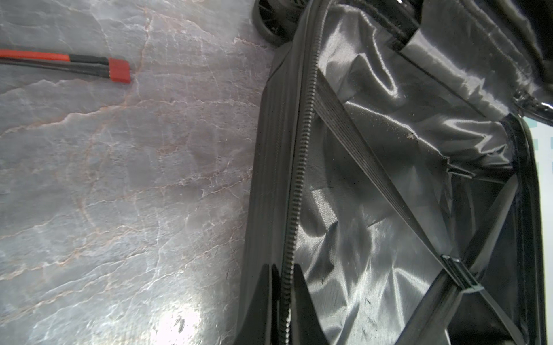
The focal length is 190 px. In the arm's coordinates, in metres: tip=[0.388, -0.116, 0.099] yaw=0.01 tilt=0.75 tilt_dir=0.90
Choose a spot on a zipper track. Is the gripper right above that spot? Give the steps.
Zipper track: at (285, 282)
Spot straight below the gripper: (229, 237)
Offset right in the picture ≈ -0.009 m (as if seen from straight overhead; perspective puts the point's pixel right of the landing spot)
Offset up in the picture ≈ 0.007 m (as if seen from straight overhead; perspective puts the point's pixel below the landing spot)
Picture right, in the arm's axes = (cos(yaw), sin(yaw)) = (cos(0.01), sin(0.01)) = (1.000, 0.010)
Picture up, in the arm's axes = (-sin(yaw), cos(yaw)) = (-0.010, 1.000)
Move = offset right × picture right + offset up × picture up = -0.009 × (1.000, 0.010) + 0.007 × (-0.010, 1.000) = (-0.009, 0.007) m
New position = tip + move = (0.388, -0.116) + (-0.009, 0.007) = (0.379, -0.109) m
Length of the move = √((-0.009)² + 0.007²) = 0.011 m
Lined up (within 0.02 m)? 0.011 < 0.02, so yes
